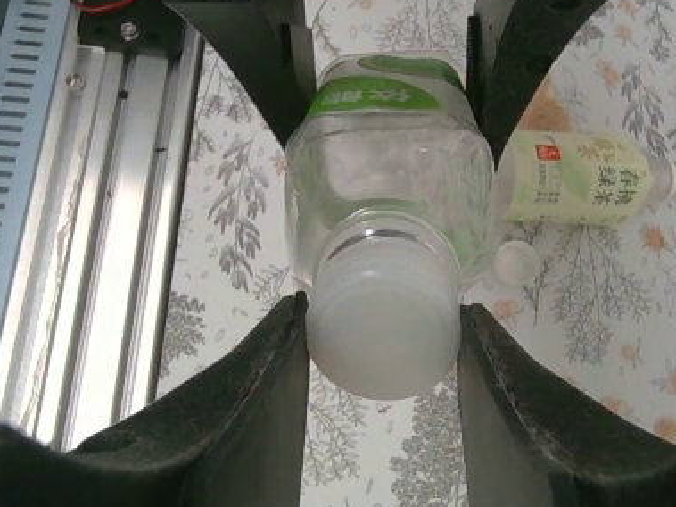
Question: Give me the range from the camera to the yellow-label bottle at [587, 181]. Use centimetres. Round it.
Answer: 45 centimetres

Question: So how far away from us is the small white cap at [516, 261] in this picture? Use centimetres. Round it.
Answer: 48 centimetres

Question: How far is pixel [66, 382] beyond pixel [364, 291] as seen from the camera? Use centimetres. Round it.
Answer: 28 centimetres

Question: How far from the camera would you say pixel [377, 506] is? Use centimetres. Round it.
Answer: 42 centimetres

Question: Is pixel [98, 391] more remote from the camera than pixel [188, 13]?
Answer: yes

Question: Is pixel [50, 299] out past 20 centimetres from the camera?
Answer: yes

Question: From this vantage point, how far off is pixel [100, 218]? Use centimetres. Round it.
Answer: 46 centimetres

